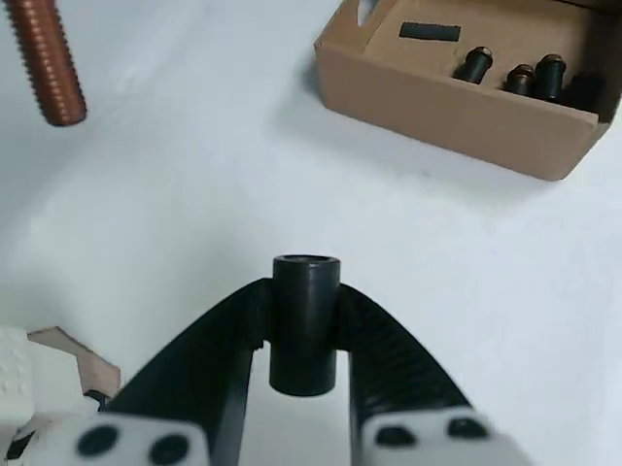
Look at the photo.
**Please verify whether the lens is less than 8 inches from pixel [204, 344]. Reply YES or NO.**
YES.

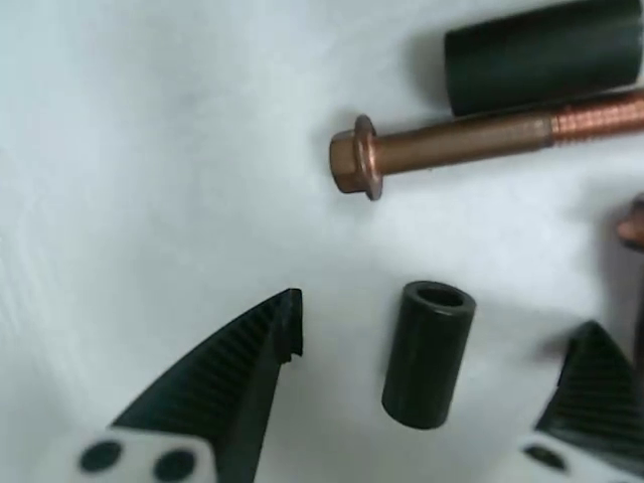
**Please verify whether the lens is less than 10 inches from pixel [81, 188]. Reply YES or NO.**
YES.

